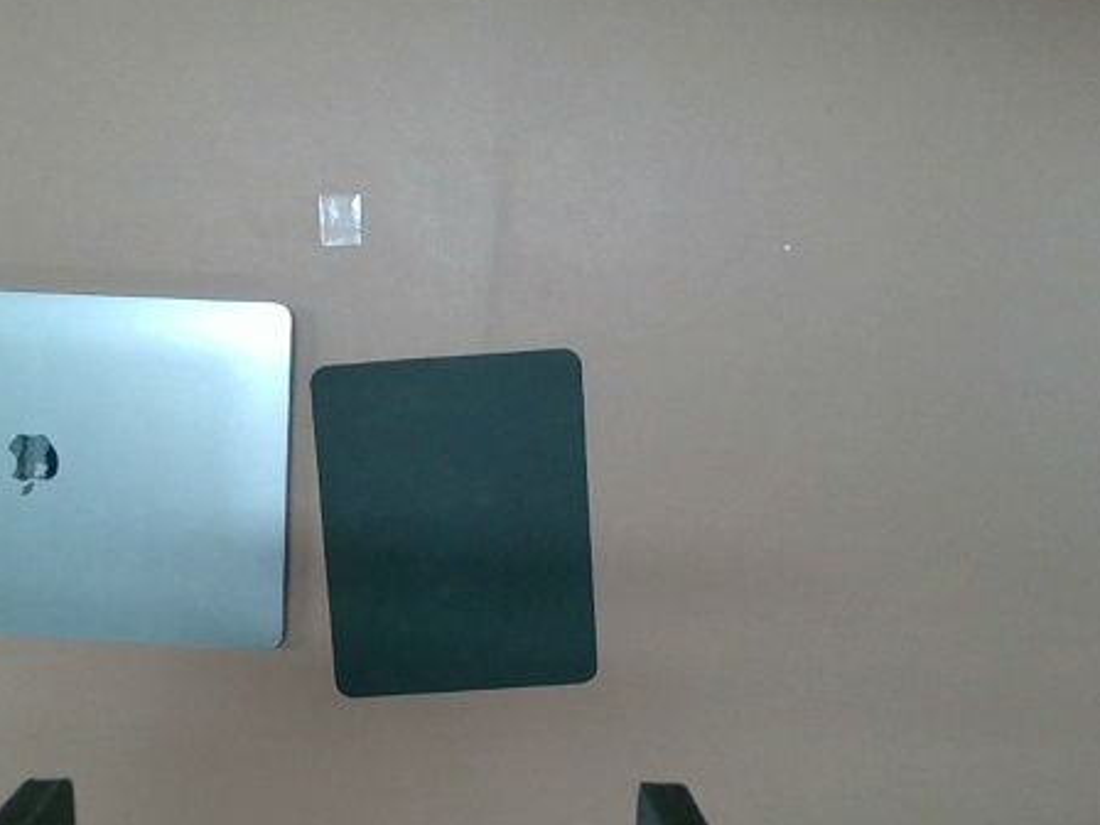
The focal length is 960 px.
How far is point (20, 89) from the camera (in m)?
0.564
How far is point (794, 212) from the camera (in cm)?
56.0
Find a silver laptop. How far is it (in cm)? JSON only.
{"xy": [30, 465], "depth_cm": 57.8}
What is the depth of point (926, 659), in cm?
58.7
